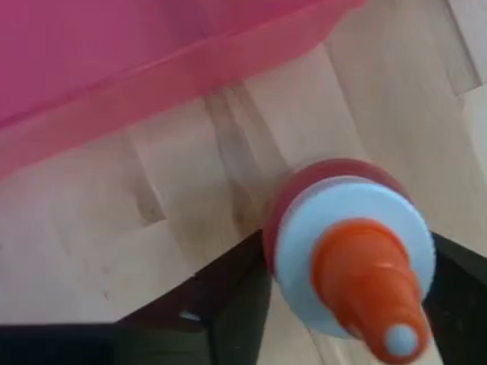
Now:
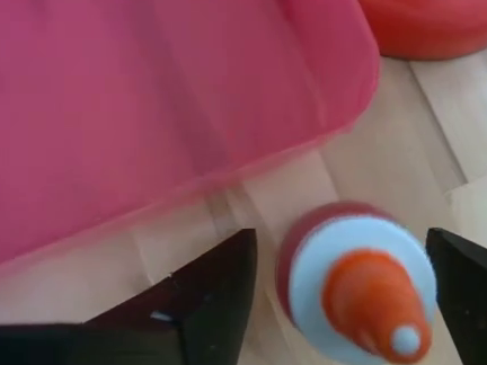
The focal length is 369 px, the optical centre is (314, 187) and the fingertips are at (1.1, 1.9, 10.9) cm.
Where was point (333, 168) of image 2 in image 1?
[343, 77]
